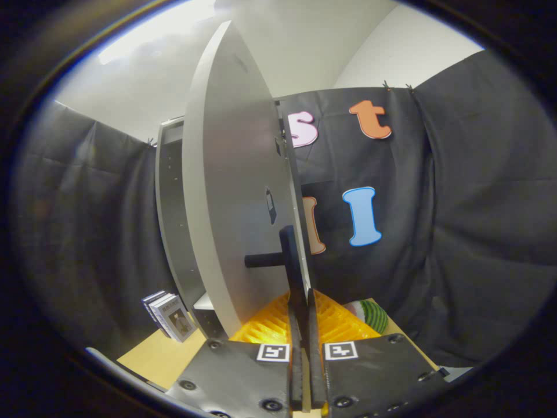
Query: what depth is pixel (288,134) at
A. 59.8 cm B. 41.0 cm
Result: B
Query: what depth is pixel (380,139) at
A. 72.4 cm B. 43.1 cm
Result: A
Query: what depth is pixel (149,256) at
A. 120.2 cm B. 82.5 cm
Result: B
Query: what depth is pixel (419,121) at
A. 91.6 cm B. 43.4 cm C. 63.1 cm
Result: C
